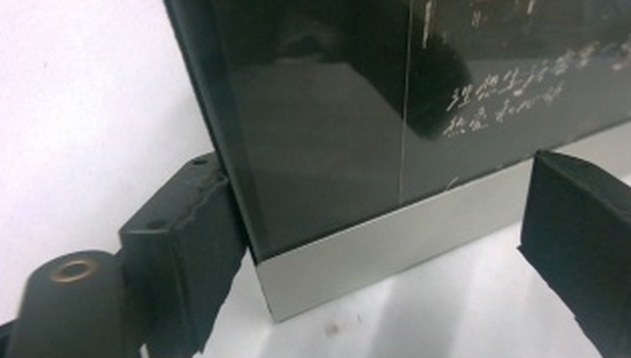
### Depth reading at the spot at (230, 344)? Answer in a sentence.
The spot at (230, 344) sits about 12.0 centimeters away.

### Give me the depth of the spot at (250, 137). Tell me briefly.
7.6 centimeters.

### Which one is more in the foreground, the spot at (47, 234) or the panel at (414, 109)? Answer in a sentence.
The panel at (414, 109) is nearer.

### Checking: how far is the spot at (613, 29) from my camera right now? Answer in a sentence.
The depth is 10.0 centimeters.

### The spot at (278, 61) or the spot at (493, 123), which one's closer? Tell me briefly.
The spot at (278, 61), by the look of it.

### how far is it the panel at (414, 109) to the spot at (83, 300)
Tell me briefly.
Roughly 6.5 centimeters.

